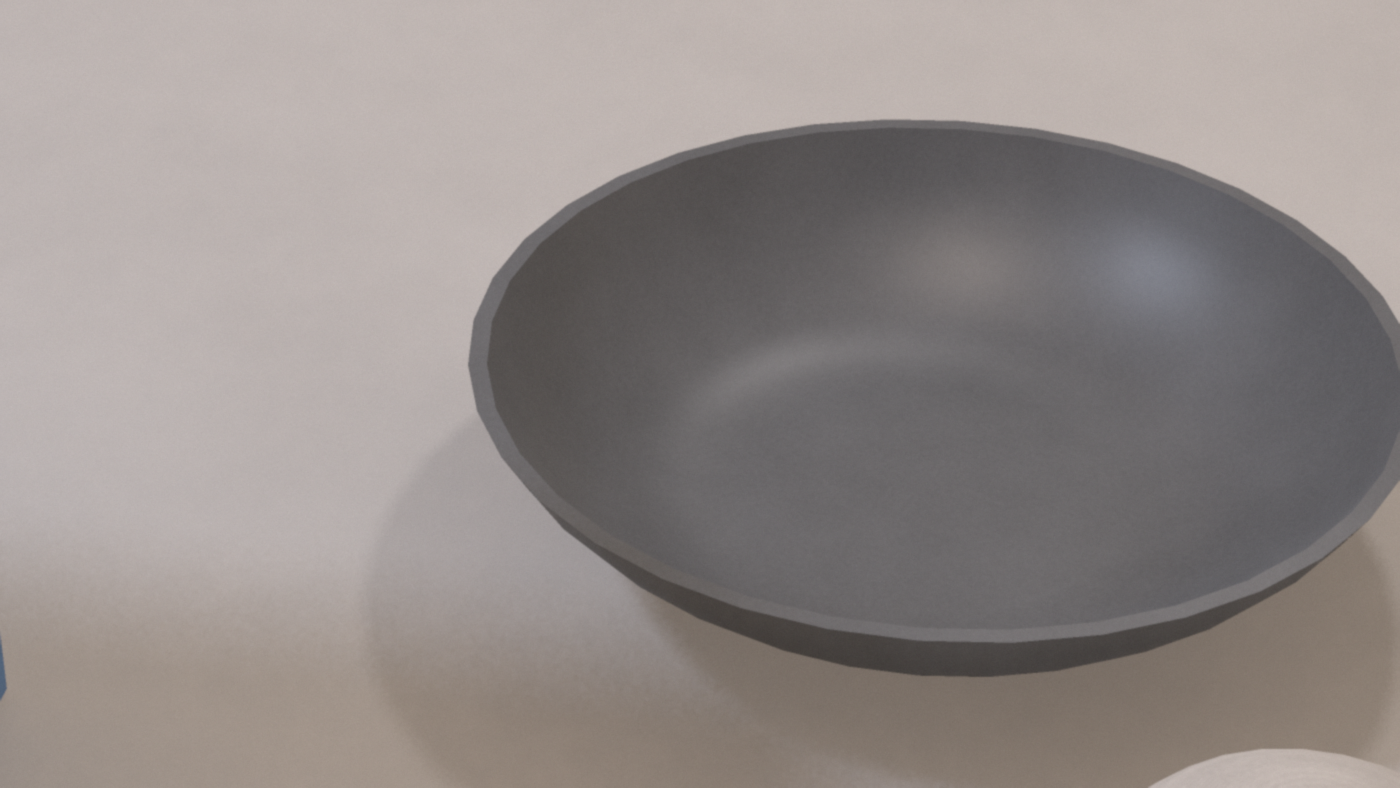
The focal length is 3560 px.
The camera is separated from the bowl at [941, 392] by 61 cm.
In the comparison between the spot at [132, 35] and the spot at [642, 420], the closer to the camera is the spot at [642, 420].
The depth of the spot at [1372, 325] is 58 cm.
Looking through the camera, the spot at [1183, 277] is about 61 cm away.
The estimated distance from the spot at [1372, 325] to the bowl at [941, 392] is 7 cm.
